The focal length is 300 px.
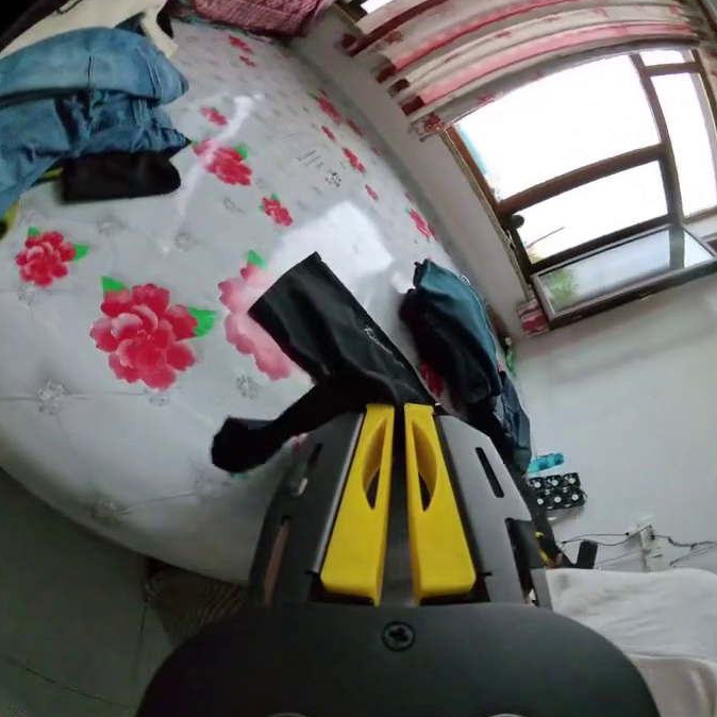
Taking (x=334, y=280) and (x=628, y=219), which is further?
(x=628, y=219)

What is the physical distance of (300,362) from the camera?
478 millimetres

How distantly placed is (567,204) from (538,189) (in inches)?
10.43

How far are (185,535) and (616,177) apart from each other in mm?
2761

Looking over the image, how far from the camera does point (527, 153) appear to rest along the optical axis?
158.9 cm

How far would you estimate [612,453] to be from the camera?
4.107ft

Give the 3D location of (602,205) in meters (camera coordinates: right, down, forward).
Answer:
(1.727, -1.232, 1.606)

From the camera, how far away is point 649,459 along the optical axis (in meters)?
1.060

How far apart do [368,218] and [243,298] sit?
67.2 cm

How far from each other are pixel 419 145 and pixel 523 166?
803 millimetres

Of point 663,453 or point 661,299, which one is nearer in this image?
point 663,453

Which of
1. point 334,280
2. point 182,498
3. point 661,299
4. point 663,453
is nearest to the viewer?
point 182,498

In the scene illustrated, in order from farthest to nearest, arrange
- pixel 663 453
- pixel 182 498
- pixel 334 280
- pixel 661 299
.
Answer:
pixel 661 299, pixel 663 453, pixel 334 280, pixel 182 498

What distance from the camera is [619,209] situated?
1564 mm

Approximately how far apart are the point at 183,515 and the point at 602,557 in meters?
1.811

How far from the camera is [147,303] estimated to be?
12.57 inches

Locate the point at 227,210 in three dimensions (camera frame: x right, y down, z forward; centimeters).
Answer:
(-23.4, -26.2, 47.8)

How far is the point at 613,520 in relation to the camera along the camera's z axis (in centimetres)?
104.3

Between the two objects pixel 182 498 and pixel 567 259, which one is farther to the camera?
pixel 567 259

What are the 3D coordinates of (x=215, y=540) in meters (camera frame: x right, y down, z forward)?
(-0.164, 0.189, 0.269)

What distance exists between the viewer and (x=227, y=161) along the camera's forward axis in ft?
1.705

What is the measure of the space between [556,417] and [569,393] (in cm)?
19.6

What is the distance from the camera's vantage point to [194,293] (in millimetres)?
377
